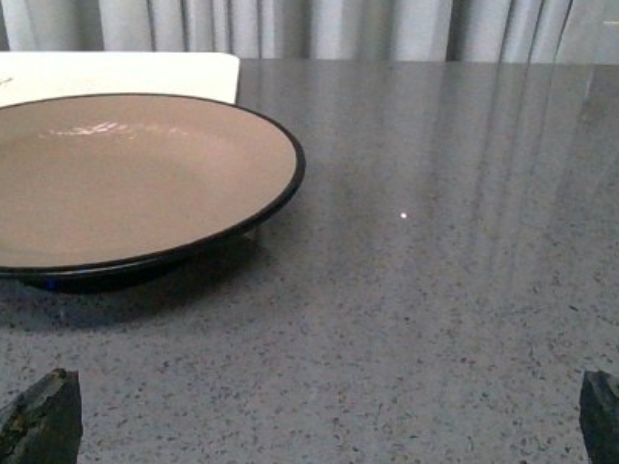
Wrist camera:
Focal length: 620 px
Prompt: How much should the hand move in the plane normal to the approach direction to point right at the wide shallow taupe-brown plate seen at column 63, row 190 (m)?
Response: left: 0.128, then down: 0.079

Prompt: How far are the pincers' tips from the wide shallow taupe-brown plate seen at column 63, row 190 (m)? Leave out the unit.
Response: 0.294

